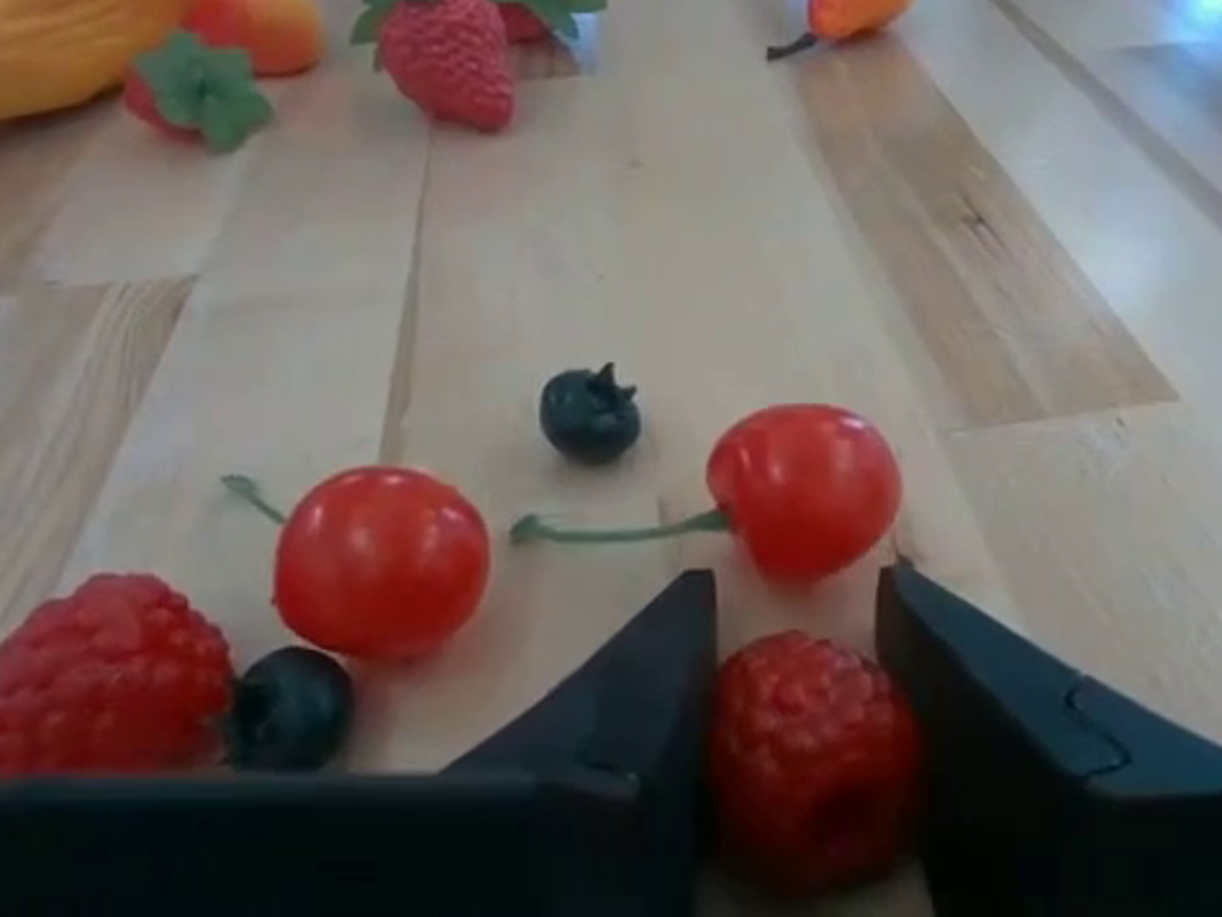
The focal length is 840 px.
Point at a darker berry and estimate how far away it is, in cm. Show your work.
Location: (291, 710)
Opposite edges: (232, 708), (352, 708)
Apparent size = 352 - 232 = 120 px
Real size ≈ 1.3 cm
Distance = focal length * real size / apparent size = 840 * 1.3 / 120 = 9.1 cm
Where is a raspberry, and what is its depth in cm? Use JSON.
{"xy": [809, 756], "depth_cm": 7.8}
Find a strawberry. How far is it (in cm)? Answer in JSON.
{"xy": [450, 55], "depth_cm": 19.7}
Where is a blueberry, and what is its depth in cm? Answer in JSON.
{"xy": [591, 414], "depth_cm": 12.7}
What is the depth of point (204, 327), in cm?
15.9
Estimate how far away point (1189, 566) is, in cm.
11.8
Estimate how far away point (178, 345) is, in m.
0.155
